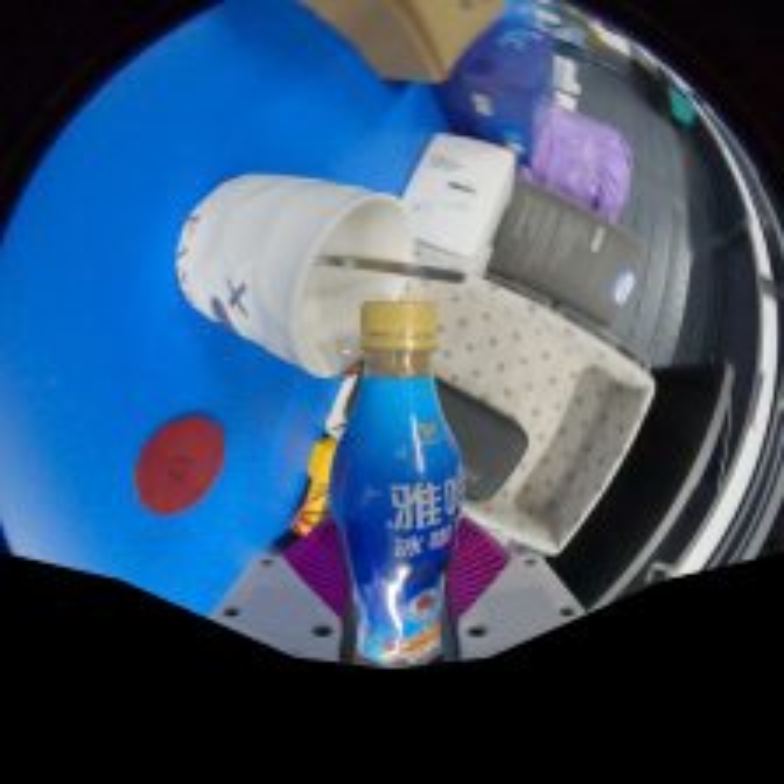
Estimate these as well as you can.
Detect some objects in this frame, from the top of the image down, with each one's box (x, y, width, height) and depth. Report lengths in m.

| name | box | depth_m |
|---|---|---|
| white box | [402, 133, 112, 143] | 0.260 |
| white paper cup | [178, 175, 235, 203] | 0.090 |
| cardboard box | [490, 178, 154, 151] | 0.312 |
| polka dot storage box | [402, 276, 252, 280] | 0.360 |
| red round coaster | [136, 416, 88, 98] | 0.176 |

